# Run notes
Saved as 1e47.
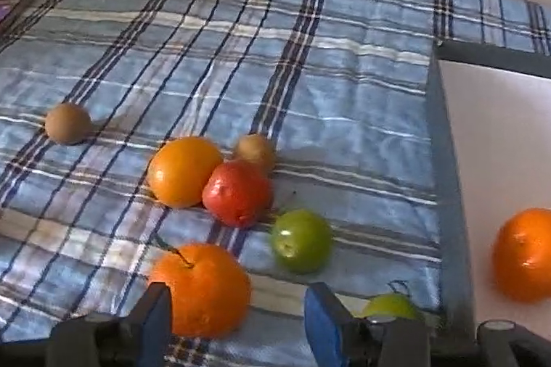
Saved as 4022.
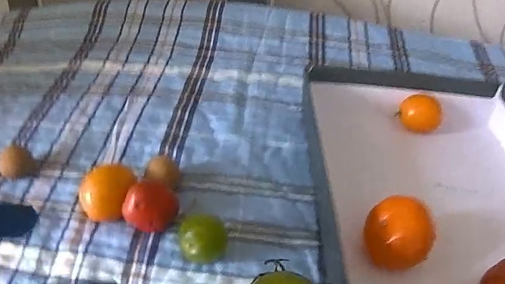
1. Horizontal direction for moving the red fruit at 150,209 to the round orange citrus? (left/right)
right
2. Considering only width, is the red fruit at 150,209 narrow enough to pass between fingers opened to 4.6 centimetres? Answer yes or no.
Yes
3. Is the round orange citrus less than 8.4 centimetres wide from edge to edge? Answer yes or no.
Yes
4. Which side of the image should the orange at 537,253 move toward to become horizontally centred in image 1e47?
left
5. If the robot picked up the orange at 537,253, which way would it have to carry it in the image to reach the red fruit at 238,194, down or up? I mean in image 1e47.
up
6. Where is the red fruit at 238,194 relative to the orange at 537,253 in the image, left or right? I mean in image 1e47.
left
